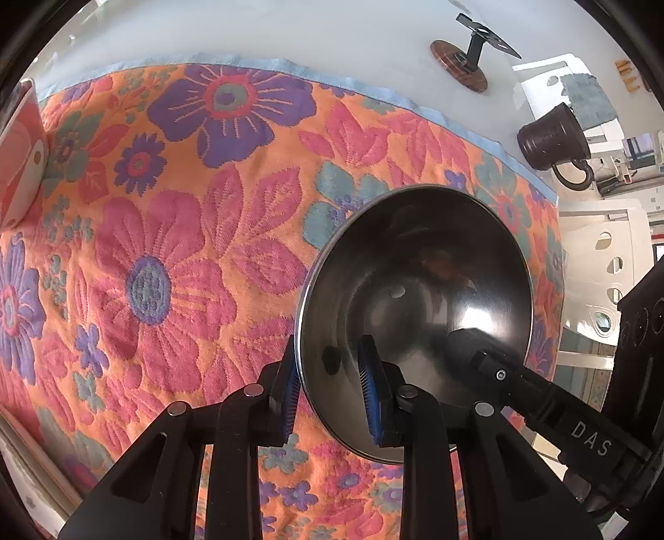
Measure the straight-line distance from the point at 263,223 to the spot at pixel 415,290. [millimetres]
89

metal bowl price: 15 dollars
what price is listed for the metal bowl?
the metal bowl is listed at 15 dollars.

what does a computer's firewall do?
it monitors network traffic and blocks connections that aren't allowed.

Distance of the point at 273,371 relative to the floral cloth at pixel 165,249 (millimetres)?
87

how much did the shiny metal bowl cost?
i can't tell what the bowl cost from a photo.

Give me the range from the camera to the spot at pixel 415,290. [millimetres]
133

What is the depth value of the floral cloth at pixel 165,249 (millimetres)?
115

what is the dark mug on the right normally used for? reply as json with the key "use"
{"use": "holding drinks"}

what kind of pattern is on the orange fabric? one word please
floral

